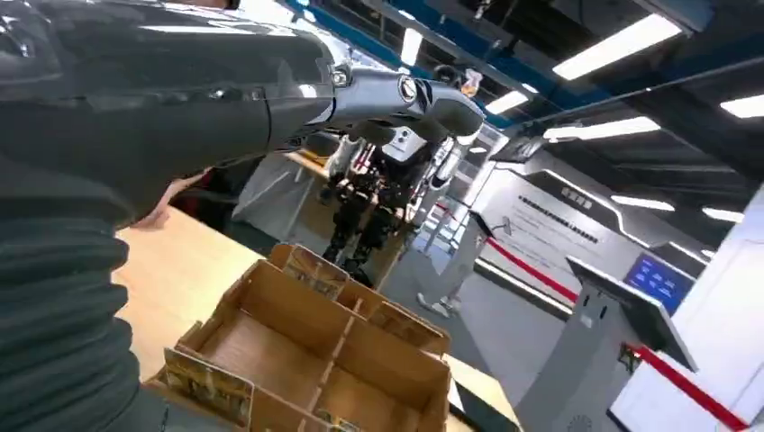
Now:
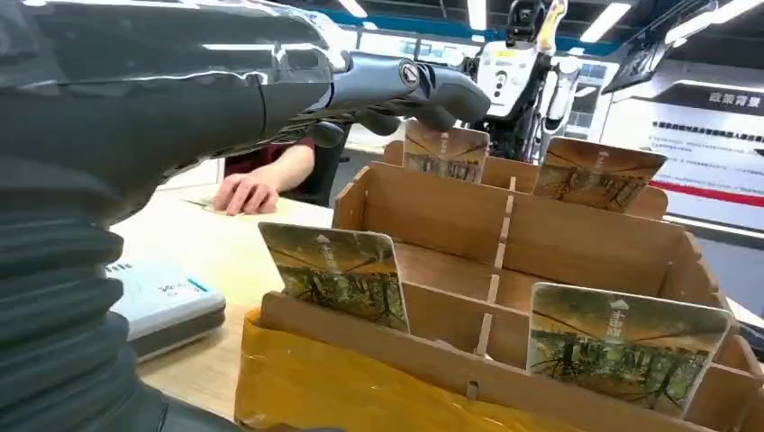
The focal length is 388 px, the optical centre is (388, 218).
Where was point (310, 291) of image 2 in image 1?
[187, 386]
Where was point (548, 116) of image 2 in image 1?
[436, 175]
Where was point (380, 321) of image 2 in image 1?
[231, 417]
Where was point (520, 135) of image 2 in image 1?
[410, 182]
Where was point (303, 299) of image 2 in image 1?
[179, 390]
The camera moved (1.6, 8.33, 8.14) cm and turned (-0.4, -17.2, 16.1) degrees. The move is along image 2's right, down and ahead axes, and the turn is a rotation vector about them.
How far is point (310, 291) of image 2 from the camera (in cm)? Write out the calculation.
Same point in image 1: (187, 386)
Lens distortion: small
Without the rotation = (187, 386) rotated by (0.4, 17.2, -16.1) degrees = (365, 399)
Shift in y = 399 - 291 = 108 px
Pixels from centre = 399 - 218 = 181 px
Depth = (focal length · move down - pixels from centre · move ahead) / shift = (388 · 8.33 - 181 · 8.14) / 108 = (3232.04 - 1473.34) / 108 = 1758.7 / 108 = 16.3 cm
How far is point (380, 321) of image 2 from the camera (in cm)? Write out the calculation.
Same point in image 1: (231, 417)
Lens distortion: small
Without the rotation = (231, 417) rotated by (0.4, 17.2, -16.1) degrees = (410, 422)
Shift in y = 422 - 321 = 101 px
Pixels from centre = 422 - 218 = 204 px
Depth = (focal length · move down - pixels from centre · move ahead) / shift = (388 · 8.33 - 204 · 8.14) / 101 = (3232.04 - 1660.56) / 101 = 1571.48 / 101 = 15.6 cm
